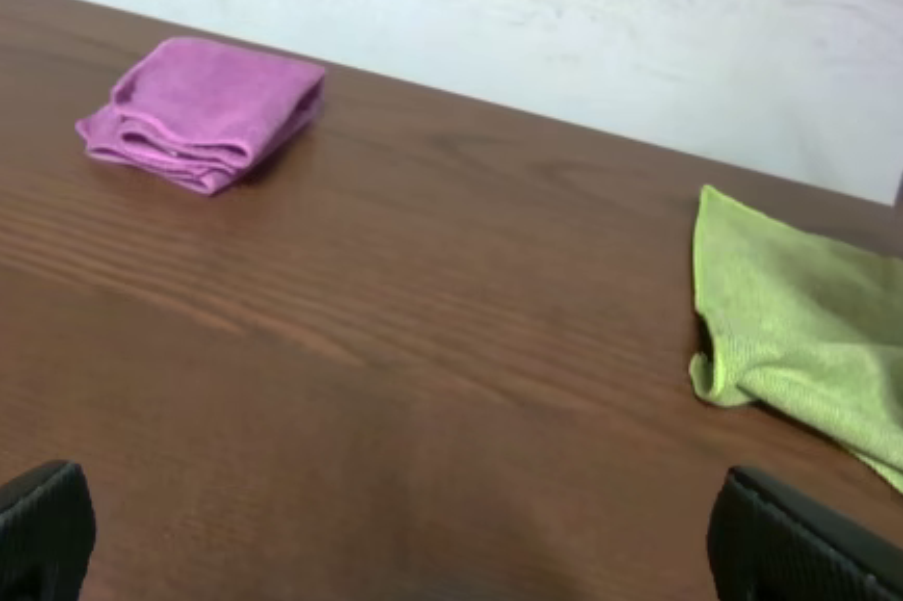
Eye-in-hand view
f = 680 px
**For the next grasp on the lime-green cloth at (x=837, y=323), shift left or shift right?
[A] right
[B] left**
A

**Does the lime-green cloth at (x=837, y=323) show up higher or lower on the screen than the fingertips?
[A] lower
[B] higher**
B

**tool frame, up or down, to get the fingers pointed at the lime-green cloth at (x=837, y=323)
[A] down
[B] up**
A

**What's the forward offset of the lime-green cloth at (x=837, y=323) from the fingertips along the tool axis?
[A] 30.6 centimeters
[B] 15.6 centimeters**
A

